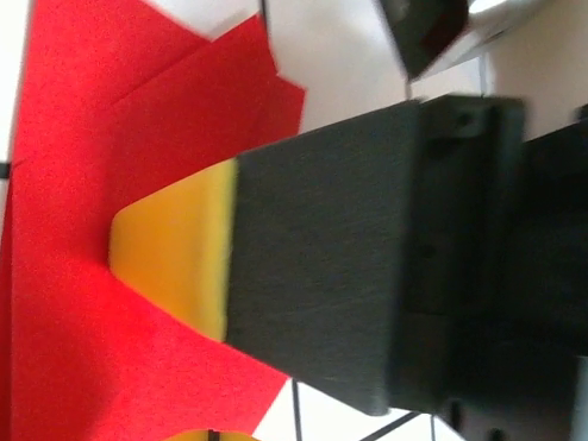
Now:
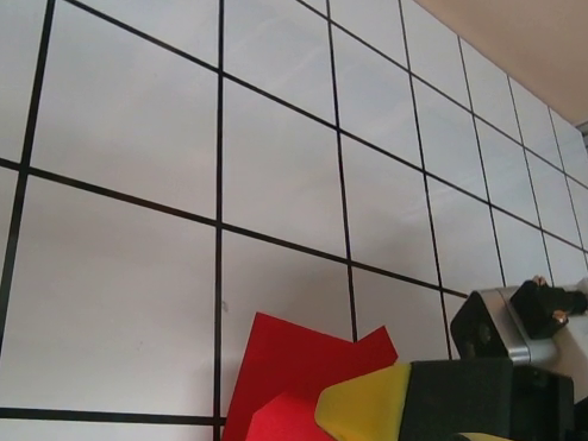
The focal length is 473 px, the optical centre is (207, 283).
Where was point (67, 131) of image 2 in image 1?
out of view
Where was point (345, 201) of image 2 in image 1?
out of view
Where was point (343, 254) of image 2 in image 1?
out of view
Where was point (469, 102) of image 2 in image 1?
out of view
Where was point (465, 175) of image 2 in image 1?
out of view
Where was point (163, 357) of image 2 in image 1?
out of view
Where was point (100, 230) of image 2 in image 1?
out of view
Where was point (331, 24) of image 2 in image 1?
out of view
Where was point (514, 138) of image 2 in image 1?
out of view
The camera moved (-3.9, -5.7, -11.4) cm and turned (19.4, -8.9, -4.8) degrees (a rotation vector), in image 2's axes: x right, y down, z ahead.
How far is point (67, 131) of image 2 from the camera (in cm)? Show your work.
Match in image 1: out of view, so can't triangulate
Estimated depth ≈ 21.5 cm
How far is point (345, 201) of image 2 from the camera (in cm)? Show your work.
Match in image 1: out of view, so can't triangulate
Estimated depth ≈ 31.4 cm
